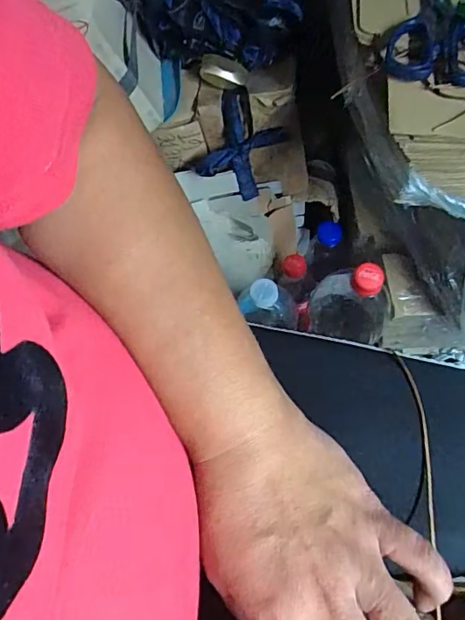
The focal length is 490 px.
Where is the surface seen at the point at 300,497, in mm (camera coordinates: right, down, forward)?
(32, 87, 231)

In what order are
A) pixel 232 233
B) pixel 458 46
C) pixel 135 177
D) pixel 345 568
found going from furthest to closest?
pixel 232 233, pixel 458 46, pixel 135 177, pixel 345 568

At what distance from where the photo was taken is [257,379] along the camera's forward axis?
24.1 centimetres

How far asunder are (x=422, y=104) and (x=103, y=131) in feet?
0.795

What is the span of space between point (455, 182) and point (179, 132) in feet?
0.995

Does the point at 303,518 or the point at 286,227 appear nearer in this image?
the point at 303,518

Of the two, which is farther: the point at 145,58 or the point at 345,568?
the point at 145,58

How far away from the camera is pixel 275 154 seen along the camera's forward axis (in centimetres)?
56.6

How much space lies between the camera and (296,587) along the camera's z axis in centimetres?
21.4

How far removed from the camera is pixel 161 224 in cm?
24.0

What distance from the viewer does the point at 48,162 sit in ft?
0.673

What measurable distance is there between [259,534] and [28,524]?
0.373ft

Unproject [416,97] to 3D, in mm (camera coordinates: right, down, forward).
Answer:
(140, -161, 353)

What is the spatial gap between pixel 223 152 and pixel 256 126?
4.7 cm

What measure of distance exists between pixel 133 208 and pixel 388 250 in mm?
424

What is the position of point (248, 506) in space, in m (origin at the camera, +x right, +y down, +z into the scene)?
(0.007, 0.089, 0.229)

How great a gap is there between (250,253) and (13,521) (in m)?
0.528

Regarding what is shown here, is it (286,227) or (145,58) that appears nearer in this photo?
(145,58)

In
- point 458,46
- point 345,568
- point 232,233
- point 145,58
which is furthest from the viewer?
point 232,233

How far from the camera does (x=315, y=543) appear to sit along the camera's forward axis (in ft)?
0.718

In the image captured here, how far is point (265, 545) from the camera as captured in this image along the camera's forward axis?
222 mm

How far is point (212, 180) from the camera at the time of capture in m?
0.559

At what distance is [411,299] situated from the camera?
562mm
